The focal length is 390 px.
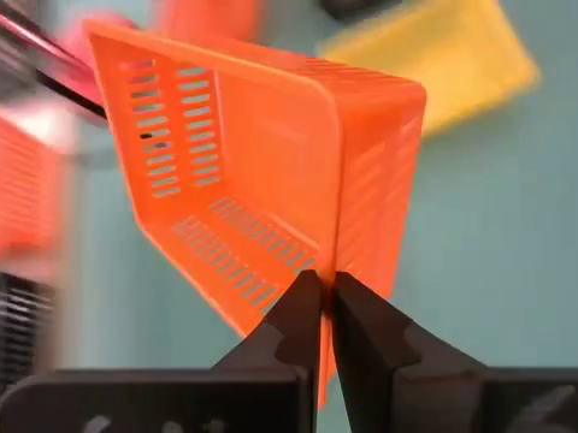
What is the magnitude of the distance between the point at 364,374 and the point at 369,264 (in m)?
0.058

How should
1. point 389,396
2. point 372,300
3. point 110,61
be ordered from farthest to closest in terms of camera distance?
point 110,61 → point 372,300 → point 389,396

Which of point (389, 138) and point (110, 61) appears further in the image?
point (110, 61)

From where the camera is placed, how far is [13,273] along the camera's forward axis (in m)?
0.291

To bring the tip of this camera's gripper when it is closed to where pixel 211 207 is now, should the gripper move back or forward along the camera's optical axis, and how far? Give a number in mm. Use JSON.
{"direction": "forward", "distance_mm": 111}

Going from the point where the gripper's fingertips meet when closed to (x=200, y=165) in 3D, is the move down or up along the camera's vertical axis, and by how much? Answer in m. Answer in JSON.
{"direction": "up", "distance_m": 0.048}

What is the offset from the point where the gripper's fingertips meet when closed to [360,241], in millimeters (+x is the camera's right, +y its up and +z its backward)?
(11, 13, -5)

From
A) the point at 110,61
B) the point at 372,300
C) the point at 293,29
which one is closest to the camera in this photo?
the point at 372,300

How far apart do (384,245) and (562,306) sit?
12.09 inches

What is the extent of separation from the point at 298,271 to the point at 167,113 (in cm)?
10.3

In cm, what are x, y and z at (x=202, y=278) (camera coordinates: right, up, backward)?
(-3.9, -2.8, -17.6)

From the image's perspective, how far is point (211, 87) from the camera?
0.203m

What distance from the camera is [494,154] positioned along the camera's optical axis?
1.247 ft

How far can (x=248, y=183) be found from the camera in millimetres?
214

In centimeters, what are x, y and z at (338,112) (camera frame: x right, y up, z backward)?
(1.1, 2.3, -8.5)

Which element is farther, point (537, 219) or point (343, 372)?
point (537, 219)

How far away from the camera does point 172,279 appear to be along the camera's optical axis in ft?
1.491

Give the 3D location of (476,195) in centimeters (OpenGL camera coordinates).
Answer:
(18.3, 2.1, -37.9)

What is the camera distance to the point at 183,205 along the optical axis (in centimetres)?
21.6

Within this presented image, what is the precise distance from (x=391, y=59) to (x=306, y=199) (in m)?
0.285

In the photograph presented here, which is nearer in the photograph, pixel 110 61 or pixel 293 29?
pixel 110 61

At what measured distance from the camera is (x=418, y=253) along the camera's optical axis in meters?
0.385

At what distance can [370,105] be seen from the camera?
93 mm

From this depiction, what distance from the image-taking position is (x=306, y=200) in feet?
0.610

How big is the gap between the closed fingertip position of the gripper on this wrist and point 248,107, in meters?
0.115

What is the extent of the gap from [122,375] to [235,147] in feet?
0.609

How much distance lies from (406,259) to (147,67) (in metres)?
0.296
